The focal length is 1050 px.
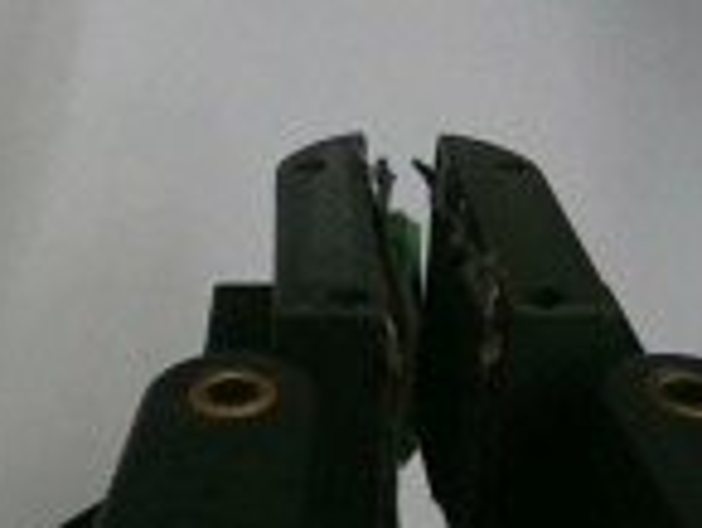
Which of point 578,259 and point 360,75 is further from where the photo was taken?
point 360,75

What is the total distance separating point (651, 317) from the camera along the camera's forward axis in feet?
0.655

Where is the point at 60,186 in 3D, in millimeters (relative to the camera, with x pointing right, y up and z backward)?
(-54, 15, -193)

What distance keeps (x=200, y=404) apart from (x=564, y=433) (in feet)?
0.092

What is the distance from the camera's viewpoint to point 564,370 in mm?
81

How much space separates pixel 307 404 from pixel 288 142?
0.136m

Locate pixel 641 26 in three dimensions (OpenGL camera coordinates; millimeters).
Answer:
(63, 52, -230)

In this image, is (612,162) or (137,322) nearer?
(137,322)

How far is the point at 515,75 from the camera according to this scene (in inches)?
8.65

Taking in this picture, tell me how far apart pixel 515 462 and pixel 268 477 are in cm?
2.4

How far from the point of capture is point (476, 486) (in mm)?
83

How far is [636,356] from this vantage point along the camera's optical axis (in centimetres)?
8.0

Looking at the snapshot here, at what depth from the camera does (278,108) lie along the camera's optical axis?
8.17 inches

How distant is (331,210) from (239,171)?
10.8cm

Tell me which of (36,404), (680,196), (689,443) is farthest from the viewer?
(680,196)

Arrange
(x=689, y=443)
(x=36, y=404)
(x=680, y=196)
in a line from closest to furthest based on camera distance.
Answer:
(x=689, y=443) → (x=36, y=404) → (x=680, y=196)

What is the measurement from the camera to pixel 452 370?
0.297 feet

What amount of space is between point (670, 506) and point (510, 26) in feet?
0.570

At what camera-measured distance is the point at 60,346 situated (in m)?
0.180

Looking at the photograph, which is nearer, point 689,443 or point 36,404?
point 689,443

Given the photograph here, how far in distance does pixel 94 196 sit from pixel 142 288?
2.1 centimetres

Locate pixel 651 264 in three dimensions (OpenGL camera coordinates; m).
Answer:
(0.057, 0.000, -0.205)

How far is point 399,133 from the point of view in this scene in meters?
0.209
